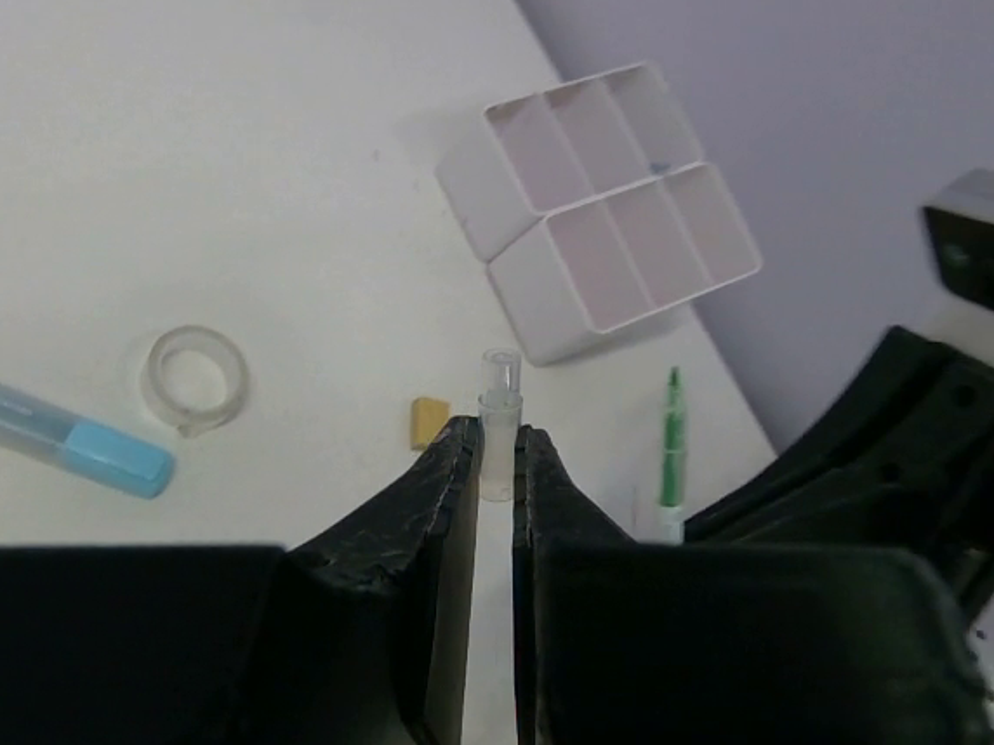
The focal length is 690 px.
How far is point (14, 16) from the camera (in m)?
0.38
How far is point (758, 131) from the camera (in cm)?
65.0
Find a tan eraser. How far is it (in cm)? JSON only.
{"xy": [430, 412], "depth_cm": 43.4}
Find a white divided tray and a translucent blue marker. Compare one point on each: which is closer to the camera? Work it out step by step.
White divided tray: at (622, 256), depth ≈ 49.7 cm
Translucent blue marker: at (9, 419), depth ≈ 29.3 cm
Depths: 29.3 < 49.7
Closer: translucent blue marker
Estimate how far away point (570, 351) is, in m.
0.51
